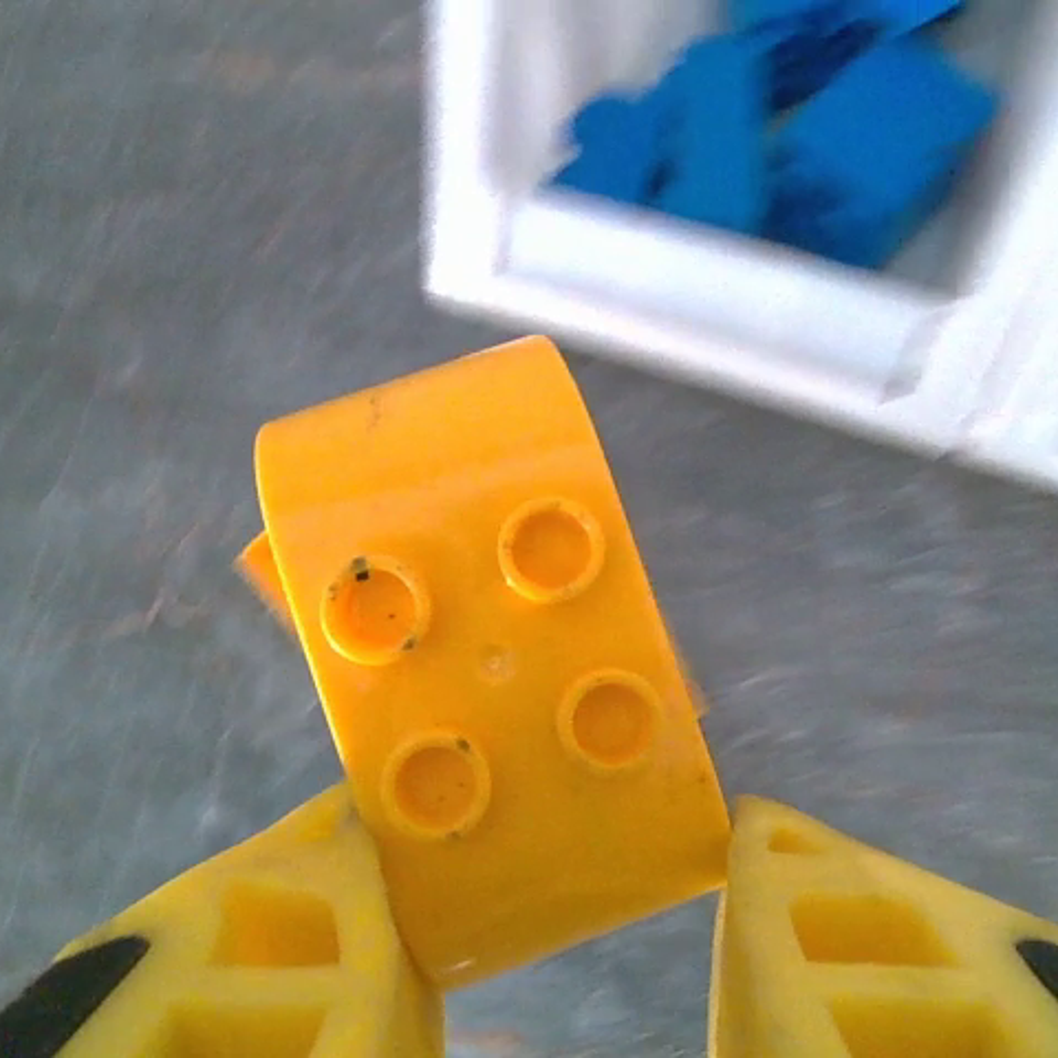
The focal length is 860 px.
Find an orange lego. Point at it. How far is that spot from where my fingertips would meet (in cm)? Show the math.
Where the fingertips would meet: at (581, 845), depth: about 9.3 cm
Orange lego: at (508, 695), depth: about 7.6 cm
Ahead = object depth - fingertip depth = 7.6 - 9.3 = -1.7 cm
Right of the fingertips: about -0.7 cm
Down from the fingertips: about -2.0 cm
Total distance = sqrt(ahead^2 + right^2 + down^2) = sqrt((-1.7)^2 + (-0.7)^2 + (-2.0)^2) = 2.7 cm
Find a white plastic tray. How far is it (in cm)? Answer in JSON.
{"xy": [988, 353], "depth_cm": 15.8}
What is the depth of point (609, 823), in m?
0.076
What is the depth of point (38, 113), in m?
0.263
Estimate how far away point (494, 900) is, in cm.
7.6
